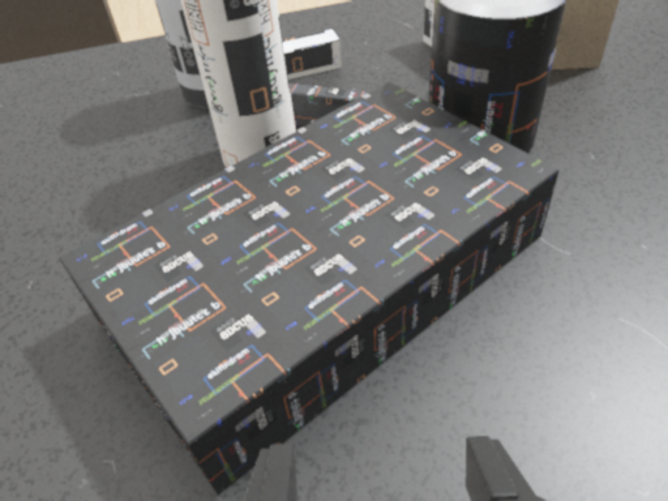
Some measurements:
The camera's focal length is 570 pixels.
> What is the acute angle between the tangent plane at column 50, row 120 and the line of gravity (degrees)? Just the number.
90
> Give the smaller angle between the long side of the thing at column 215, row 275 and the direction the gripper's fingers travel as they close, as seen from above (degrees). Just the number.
38
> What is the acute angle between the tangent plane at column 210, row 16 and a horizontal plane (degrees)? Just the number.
90
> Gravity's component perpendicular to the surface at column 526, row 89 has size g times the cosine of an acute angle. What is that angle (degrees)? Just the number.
90
